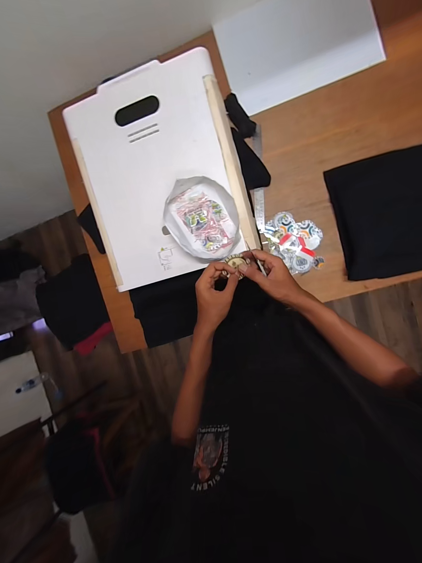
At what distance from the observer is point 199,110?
21.09 inches

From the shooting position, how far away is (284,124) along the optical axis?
65.0 cm

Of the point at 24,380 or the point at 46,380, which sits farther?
the point at 46,380

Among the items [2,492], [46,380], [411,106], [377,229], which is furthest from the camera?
[46,380]

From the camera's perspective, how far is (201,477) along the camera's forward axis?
0.783ft

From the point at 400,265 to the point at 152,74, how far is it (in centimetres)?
96.2

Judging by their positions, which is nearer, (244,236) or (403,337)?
(244,236)

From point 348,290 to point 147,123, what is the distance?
725 millimetres

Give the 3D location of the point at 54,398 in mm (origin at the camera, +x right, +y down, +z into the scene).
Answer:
(-1265, 948, 1793)

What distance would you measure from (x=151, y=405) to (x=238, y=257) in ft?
5.325

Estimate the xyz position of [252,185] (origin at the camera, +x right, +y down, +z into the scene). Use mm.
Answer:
(129, -302, 693)

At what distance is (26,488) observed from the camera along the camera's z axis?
4.205 ft

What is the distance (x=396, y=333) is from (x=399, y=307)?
0.531 feet

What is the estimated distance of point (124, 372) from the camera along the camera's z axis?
1.716 meters

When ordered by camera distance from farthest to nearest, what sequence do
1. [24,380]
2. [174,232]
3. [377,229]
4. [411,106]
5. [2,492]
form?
[24,380]
[2,492]
[377,229]
[411,106]
[174,232]

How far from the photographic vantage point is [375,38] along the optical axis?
617 millimetres

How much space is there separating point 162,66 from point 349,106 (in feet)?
1.744

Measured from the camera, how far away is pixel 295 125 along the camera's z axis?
2.108 feet

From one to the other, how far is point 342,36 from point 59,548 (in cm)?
274.6

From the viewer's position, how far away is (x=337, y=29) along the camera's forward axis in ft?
2.123

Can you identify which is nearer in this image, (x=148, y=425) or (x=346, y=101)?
(x=346, y=101)

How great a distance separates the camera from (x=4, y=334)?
1.656 metres

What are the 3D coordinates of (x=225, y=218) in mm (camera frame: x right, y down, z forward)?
(37, -155, 550)
